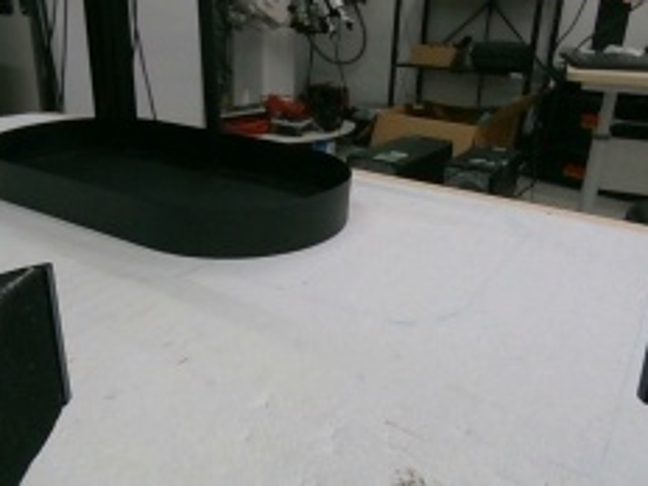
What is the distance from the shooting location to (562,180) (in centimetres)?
280.4

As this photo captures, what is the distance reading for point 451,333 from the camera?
26.6cm

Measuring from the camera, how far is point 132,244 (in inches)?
13.54

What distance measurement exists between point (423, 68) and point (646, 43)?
3.264ft

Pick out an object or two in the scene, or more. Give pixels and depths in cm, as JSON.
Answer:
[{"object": "tray", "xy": [163, 182], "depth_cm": 45.4}]

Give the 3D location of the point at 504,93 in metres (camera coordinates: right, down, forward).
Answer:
(0.883, -0.737, 3.075)

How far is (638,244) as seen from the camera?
37.7 centimetres

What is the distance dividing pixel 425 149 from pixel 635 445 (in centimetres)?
171.3

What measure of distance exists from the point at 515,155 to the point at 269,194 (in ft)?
5.260

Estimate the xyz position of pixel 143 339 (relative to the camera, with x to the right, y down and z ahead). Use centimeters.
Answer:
(-7.6, 4.1, 25.1)

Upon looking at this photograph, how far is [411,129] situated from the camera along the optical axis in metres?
2.676

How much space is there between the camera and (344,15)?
10.081ft

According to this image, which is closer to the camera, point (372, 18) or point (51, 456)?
point (51, 456)

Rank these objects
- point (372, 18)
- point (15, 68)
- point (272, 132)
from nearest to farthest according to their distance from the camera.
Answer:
point (15, 68) < point (272, 132) < point (372, 18)

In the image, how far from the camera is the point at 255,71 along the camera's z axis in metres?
3.096

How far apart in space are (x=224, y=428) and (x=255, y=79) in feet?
10.054

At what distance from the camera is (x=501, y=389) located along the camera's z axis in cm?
23.0

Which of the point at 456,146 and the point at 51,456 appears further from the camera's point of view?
the point at 456,146
